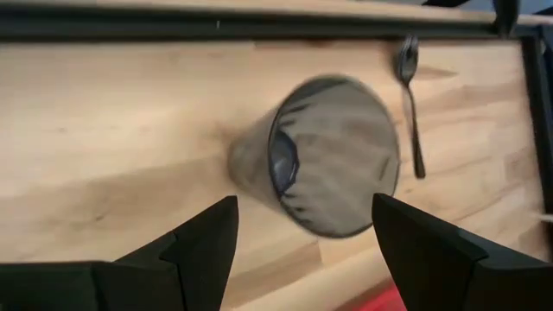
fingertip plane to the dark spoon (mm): 249
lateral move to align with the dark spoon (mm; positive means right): +138
